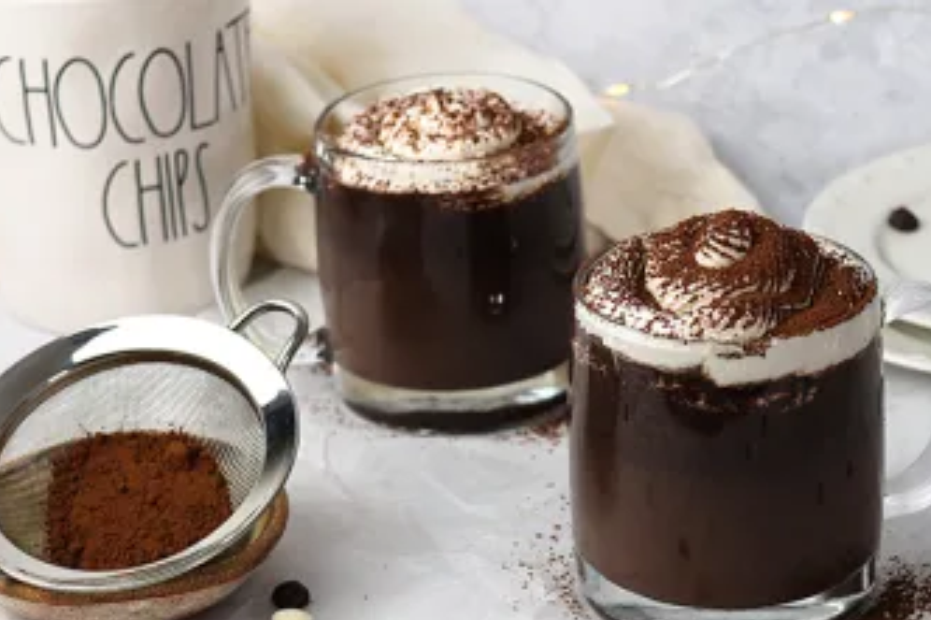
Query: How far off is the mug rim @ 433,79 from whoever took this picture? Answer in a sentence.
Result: The depth of the mug rim @ 433,79 is 1.031 m.
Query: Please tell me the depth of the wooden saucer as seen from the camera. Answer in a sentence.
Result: The z-distance from the camera to the wooden saucer is 0.861 m.
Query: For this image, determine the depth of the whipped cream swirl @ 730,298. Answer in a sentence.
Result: The distance between the lens and the whipped cream swirl @ 730,298 is 0.819 m.
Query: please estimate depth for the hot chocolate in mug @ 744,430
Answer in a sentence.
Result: From the viewpoint of this photo, the hot chocolate in mug @ 744,430 is 0.824 m away.
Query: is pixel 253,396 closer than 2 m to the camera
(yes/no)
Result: yes
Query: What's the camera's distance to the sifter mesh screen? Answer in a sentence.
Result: The camera is separated from the sifter mesh screen by 0.931 m.
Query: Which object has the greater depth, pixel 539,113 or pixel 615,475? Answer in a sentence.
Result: For pixel 539,113 versus pixel 615,475, the deeper object is pixel 539,113.
